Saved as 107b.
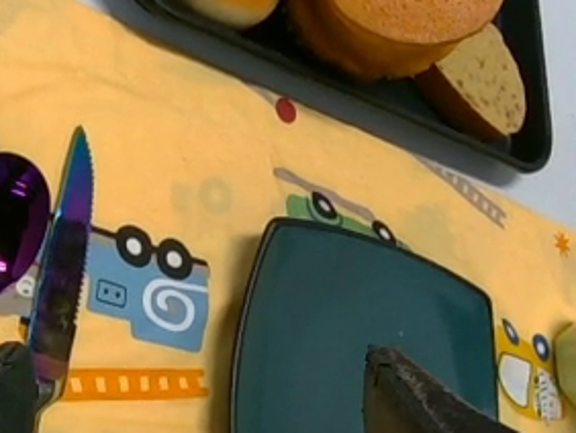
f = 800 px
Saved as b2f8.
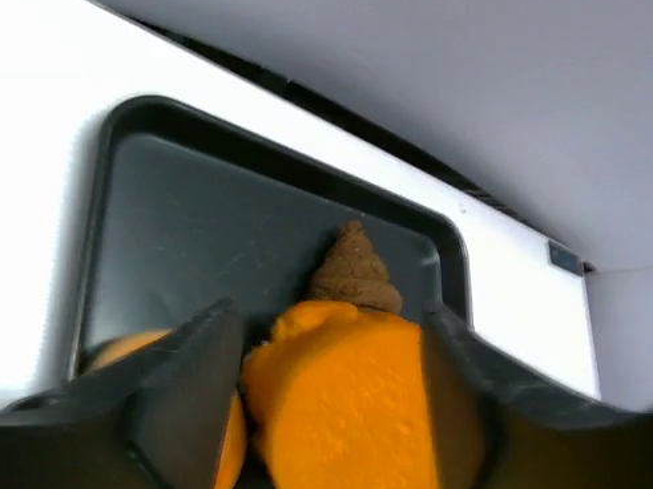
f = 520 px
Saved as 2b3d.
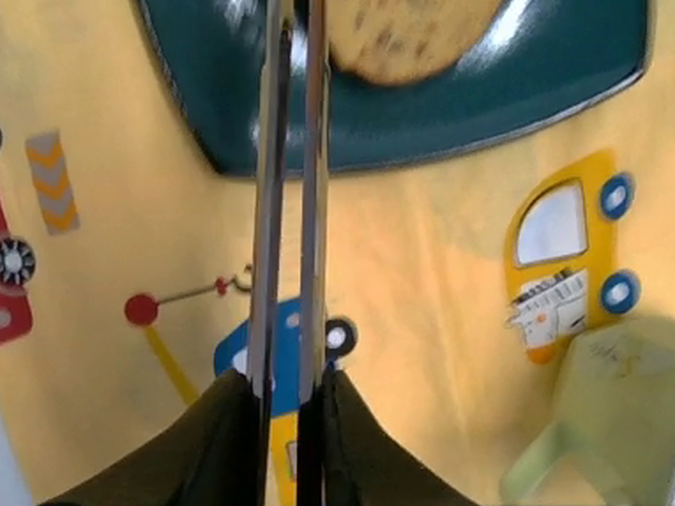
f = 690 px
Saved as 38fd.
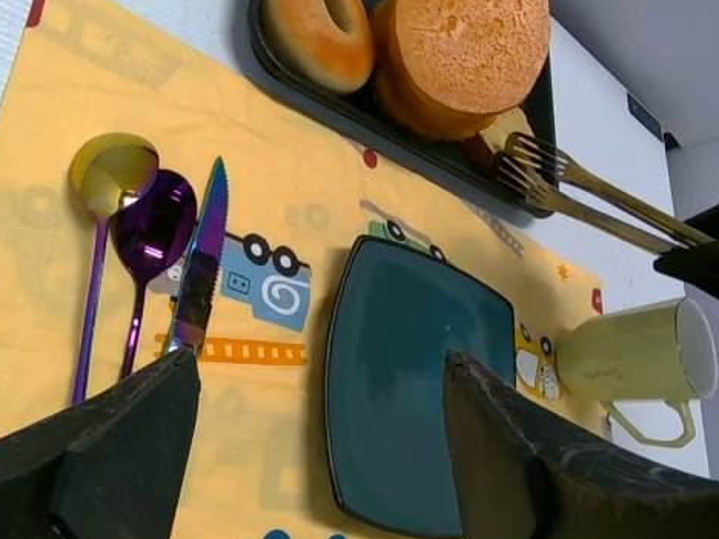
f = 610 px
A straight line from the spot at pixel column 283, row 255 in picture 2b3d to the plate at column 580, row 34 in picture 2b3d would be 13.8 centimeters long.
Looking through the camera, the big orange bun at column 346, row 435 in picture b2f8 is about 25.8 centimeters away.
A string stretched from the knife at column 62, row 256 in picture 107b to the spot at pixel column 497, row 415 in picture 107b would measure 26.6 centimeters.
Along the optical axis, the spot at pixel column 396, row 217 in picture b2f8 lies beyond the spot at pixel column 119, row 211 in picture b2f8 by 16.1 centimeters.
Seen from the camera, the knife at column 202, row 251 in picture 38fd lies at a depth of 32.5 centimeters.
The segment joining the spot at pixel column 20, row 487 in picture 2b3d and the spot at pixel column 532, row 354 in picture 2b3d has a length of 22.8 centimeters.
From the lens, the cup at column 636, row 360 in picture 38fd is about 48.3 centimeters away.
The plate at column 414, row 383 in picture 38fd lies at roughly 39.6 centimeters from the camera.
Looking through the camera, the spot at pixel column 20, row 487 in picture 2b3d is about 28.4 centimeters away.
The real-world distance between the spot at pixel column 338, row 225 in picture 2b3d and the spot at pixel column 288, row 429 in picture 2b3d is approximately 8.8 centimeters.
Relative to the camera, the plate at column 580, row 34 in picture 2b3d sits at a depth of 26.4 centimeters.
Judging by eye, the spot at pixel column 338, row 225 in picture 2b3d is 28.3 centimeters from the camera.
